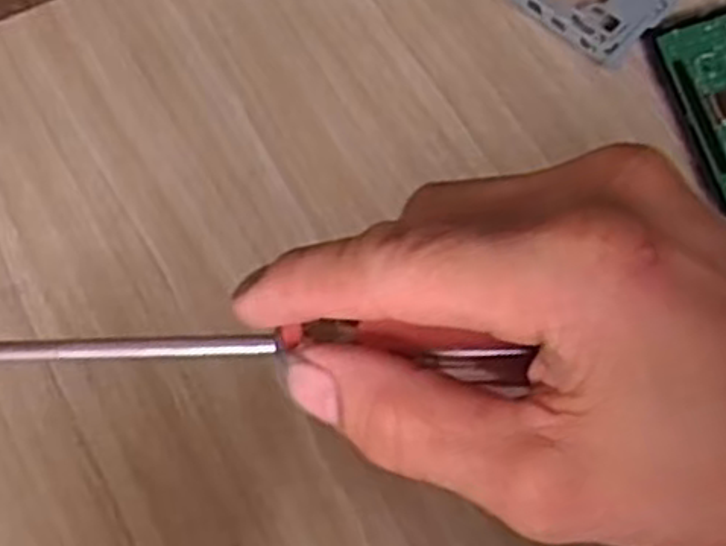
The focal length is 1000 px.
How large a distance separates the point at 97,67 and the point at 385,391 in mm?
789

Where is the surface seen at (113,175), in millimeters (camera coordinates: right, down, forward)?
(-215, -84, 886)

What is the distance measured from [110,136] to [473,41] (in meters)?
0.341

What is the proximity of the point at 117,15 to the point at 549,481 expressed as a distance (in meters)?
0.855

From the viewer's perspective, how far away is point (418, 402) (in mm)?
213

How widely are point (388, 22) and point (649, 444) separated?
0.798 metres

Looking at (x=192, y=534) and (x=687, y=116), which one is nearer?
(x=192, y=534)

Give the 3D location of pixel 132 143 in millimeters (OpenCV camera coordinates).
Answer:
(-201, -114, 899)

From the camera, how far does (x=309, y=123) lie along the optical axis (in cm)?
90.3

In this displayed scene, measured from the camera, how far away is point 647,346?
0.189 m

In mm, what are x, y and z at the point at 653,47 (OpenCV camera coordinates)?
(267, -206, 901)

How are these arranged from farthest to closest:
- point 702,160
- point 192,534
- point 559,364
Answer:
point 702,160
point 192,534
point 559,364

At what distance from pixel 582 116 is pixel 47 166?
0.474 m

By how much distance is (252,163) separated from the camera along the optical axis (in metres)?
0.890

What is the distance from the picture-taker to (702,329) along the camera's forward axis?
194 mm

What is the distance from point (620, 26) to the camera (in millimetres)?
893

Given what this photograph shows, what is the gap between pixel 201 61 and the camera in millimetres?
932

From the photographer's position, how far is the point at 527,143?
2.929ft

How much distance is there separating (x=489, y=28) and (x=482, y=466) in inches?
30.82

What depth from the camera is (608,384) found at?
0.192 metres

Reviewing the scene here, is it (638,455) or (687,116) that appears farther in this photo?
(687,116)

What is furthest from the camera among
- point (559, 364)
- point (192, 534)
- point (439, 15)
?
point (439, 15)

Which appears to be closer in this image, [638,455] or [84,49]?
[638,455]
